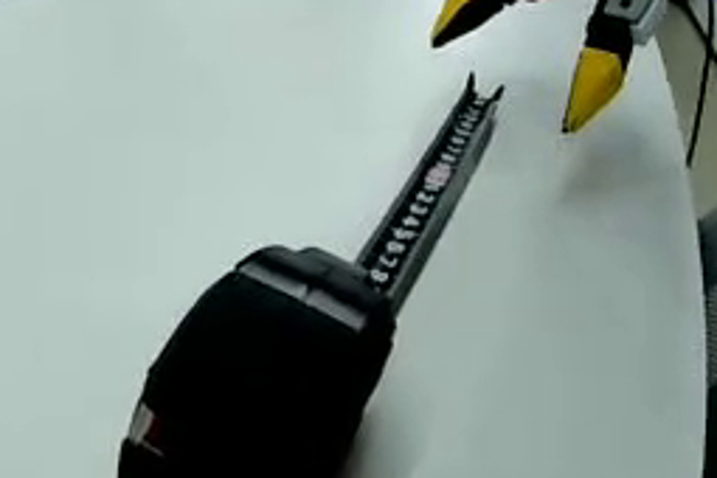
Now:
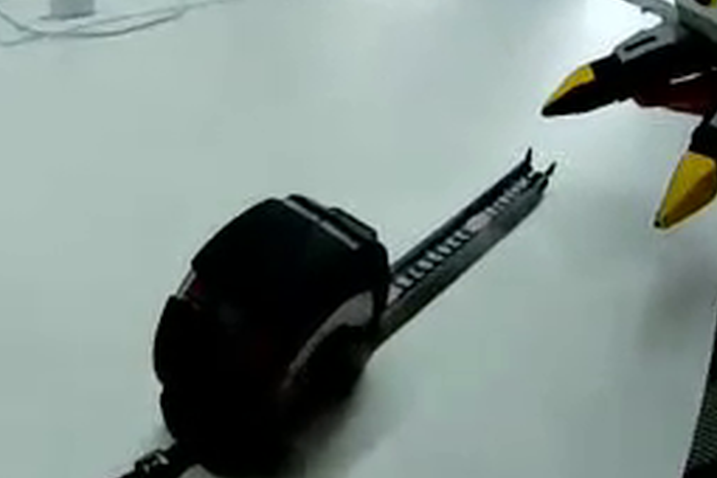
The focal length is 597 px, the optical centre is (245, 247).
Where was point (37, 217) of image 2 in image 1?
out of view
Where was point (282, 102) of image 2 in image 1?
[176, 58]
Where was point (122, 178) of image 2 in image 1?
[9, 200]
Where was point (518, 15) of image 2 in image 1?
out of view
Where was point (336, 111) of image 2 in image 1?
[239, 57]
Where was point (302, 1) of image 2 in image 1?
out of view
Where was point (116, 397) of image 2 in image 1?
out of view
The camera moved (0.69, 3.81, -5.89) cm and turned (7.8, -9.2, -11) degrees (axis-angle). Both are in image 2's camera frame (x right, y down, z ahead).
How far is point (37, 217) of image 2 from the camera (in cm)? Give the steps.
Same point in image 1: out of view, so can't triangulate
Depth ≈ 30.1 cm
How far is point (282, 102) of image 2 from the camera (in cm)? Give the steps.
Same point in image 1: (176, 58)
Lens distortion: too large to triangulate
Depth ≈ 44.1 cm
